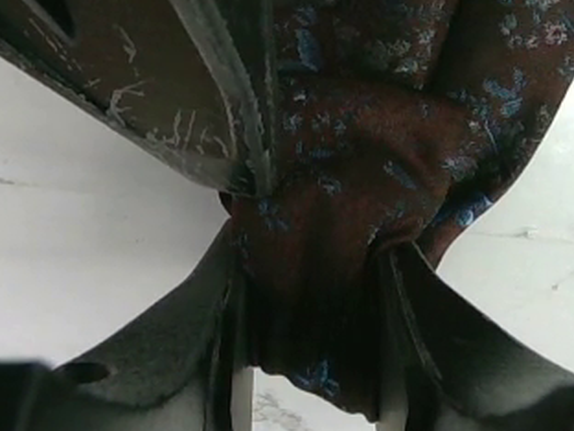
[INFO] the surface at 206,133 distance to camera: 9 cm.
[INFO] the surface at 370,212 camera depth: 12 cm.
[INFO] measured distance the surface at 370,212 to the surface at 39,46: 6 cm.
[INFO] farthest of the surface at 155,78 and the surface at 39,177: The surface at 39,177.
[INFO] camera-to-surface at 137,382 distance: 7 cm.
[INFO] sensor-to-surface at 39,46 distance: 9 cm.
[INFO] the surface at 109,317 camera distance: 18 cm.
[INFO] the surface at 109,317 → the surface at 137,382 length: 12 cm.
